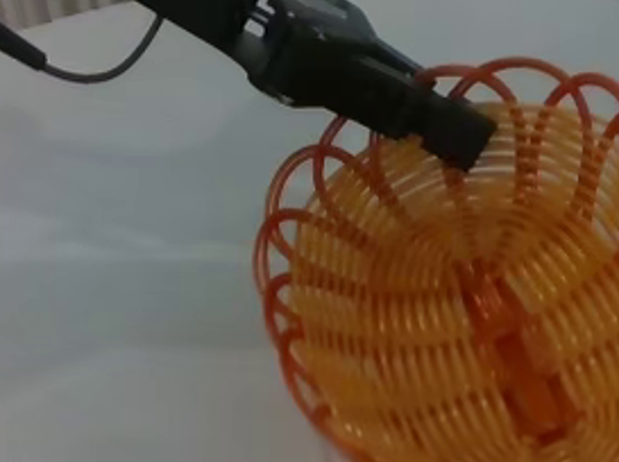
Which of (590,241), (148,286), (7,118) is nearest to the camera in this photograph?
(590,241)

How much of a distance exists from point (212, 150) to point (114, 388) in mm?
185

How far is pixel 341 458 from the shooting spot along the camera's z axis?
1.287 feet

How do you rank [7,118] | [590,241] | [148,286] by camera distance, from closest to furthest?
[590,241] → [148,286] → [7,118]

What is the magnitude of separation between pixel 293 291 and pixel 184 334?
71 millimetres

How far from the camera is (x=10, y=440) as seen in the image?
419mm

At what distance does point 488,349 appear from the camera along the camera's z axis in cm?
40.0

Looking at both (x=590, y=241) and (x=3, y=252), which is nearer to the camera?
(x=590, y=241)

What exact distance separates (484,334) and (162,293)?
13.6 cm

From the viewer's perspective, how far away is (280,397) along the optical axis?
423 millimetres

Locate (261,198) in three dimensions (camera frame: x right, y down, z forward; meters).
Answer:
(-0.019, -0.013, 0.553)

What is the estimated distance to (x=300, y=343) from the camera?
15.64 inches

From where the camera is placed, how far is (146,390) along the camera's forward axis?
0.436 m

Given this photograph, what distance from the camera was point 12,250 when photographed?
53.8 cm

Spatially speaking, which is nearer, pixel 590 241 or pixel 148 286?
pixel 590 241

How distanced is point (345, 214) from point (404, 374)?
5.6cm

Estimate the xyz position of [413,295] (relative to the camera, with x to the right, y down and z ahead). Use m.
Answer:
(0.032, 0.020, 0.415)

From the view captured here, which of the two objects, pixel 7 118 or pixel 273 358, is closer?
pixel 273 358

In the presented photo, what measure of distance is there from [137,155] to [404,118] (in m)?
0.234

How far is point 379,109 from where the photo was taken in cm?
39.4

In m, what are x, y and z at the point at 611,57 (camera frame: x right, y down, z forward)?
(0.139, -0.080, 0.643)

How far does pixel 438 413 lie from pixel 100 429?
107 millimetres

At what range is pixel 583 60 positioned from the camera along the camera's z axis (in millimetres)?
644
